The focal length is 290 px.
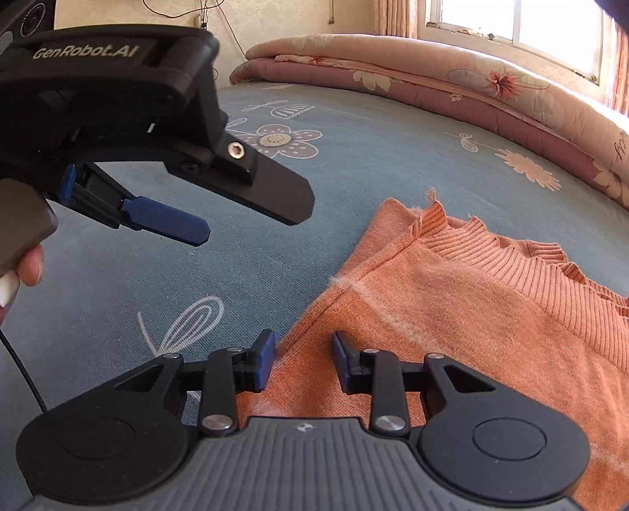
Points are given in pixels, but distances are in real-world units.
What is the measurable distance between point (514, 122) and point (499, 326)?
0.655 m

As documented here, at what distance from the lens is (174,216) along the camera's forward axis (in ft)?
0.547

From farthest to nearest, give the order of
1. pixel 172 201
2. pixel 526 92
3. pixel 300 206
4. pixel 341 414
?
pixel 526 92, pixel 172 201, pixel 341 414, pixel 300 206

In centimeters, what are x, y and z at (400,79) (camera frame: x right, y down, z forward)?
(26.7, -54.1, 67.0)

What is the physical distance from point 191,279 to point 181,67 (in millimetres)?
199

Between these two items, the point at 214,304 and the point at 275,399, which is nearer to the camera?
the point at 275,399

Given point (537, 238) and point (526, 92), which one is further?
point (526, 92)

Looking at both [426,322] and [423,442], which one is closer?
[423,442]

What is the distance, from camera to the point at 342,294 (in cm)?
17.7

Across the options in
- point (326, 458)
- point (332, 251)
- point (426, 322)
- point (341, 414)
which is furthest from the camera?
point (332, 251)

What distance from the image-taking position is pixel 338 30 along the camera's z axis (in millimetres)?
1775

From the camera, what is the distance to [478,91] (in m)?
0.536

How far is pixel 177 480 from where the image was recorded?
37 millimetres

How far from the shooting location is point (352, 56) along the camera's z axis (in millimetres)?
731

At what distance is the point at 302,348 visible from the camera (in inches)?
6.22

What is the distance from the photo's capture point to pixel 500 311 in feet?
0.544

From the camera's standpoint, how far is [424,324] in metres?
0.168

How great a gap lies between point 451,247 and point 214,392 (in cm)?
21.5

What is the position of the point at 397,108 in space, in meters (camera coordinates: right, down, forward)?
(0.234, -0.412, 0.637)

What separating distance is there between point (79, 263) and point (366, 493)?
12.81 inches

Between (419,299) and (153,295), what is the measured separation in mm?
198

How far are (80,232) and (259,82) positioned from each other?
38.65 inches

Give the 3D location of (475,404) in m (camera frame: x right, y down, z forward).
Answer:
(0.041, 0.032, 0.057)
